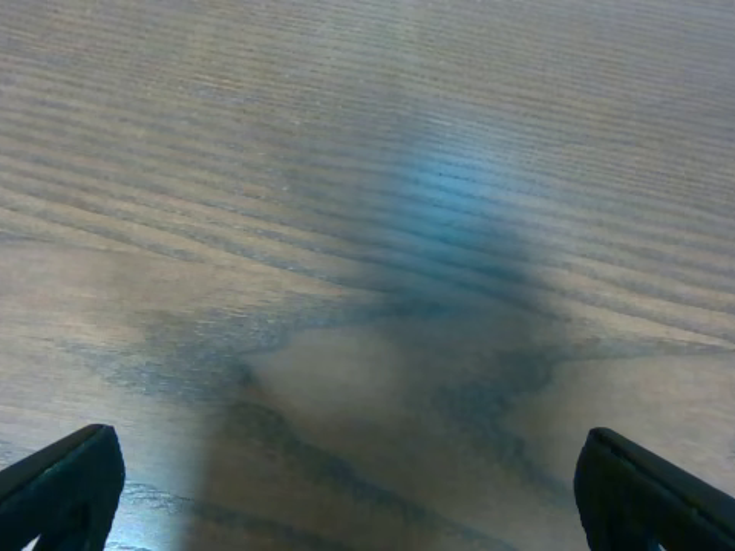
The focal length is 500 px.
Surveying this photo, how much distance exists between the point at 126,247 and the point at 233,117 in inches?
2.58

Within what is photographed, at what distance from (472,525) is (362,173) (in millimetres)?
126

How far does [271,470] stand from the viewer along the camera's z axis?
0.488ft

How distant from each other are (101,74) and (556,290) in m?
0.19

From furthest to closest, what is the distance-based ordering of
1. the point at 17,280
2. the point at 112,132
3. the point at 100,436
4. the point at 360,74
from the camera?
1. the point at 360,74
2. the point at 112,132
3. the point at 17,280
4. the point at 100,436

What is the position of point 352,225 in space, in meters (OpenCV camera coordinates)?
(-0.006, -0.018, 0.182)

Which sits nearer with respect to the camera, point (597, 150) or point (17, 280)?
point (17, 280)

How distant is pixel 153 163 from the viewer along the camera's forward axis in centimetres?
18.1

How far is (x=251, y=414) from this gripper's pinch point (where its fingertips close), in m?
0.07

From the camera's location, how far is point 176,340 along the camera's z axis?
0.522ft

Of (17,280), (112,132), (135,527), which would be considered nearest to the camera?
(135,527)

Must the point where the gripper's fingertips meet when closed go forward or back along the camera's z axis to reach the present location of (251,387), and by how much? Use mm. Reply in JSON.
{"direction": "forward", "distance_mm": 62}

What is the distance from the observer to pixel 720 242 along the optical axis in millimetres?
199

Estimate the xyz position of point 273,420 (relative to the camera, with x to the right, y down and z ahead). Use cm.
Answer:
(-3.0, 4.5, 15.4)

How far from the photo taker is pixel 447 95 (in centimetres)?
20.9

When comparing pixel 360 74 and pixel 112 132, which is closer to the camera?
pixel 112 132

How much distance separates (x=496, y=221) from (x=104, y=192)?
0.474 feet

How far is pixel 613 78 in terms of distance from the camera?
0.734 feet

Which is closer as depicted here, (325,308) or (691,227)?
(325,308)

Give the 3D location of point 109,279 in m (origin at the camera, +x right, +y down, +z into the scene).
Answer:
(-0.087, 0.001, 0.163)

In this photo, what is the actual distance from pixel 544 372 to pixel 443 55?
13.9 cm

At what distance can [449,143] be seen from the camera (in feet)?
0.66

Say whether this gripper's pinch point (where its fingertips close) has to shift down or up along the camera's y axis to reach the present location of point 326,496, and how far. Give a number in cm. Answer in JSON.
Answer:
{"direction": "down", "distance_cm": 3.2}

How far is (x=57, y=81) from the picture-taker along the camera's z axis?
0.619 ft

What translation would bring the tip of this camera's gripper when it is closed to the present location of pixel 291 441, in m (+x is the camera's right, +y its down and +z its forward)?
(-0.018, 0.017, 0.058)

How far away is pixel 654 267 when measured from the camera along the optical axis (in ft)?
0.63

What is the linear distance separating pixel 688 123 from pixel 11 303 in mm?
273
